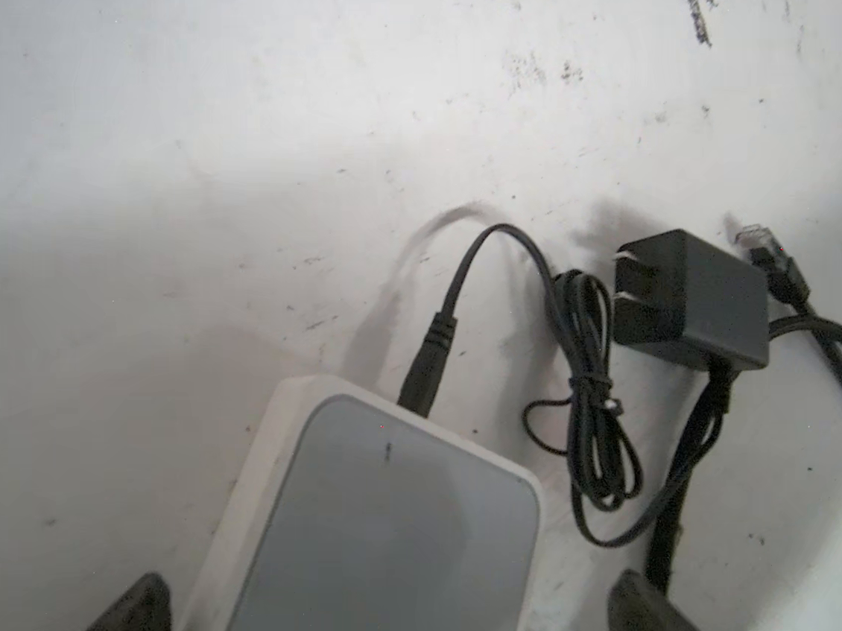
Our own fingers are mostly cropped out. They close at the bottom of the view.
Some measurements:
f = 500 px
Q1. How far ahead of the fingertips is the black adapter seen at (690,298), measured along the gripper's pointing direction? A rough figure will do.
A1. Roughly 8 cm.

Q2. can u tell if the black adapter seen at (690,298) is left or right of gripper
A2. Right, as far as I can tell.

